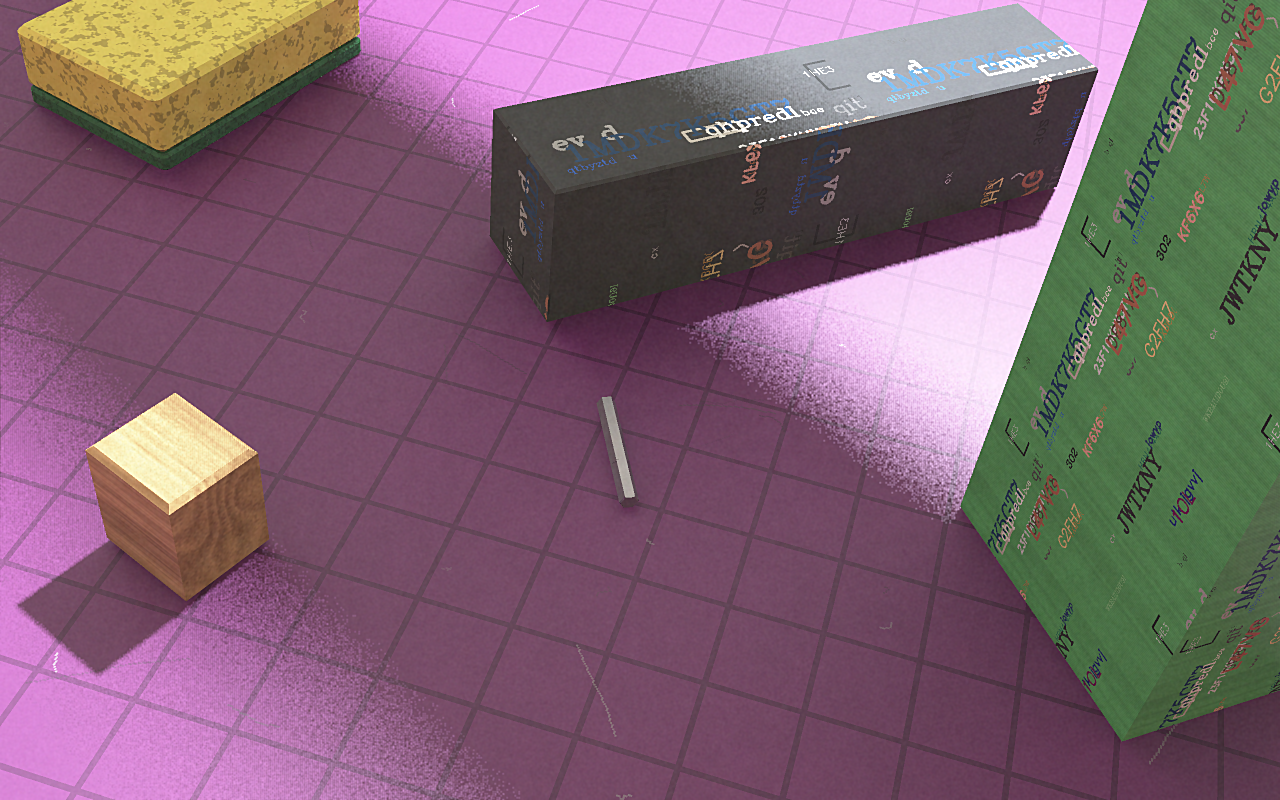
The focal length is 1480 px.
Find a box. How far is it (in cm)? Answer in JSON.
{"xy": [778, 155], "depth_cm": 40.9}
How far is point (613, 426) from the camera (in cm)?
38.0
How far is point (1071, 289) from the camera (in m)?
0.315
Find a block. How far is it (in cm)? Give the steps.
Location: (179, 495)
Endpoints: (128, 423), (233, 564)
Apparent span = √((233 - 128)² + (564 - 423)²) = 176 px
Actual span ≈ 4.0 cm
Distance from the camera = focal length × actual span / apparent span = 1480 × 4.0 / 176 = 33.6 cm
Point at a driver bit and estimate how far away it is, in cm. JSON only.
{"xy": [617, 452], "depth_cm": 37.3}
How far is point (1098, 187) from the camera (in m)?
0.300
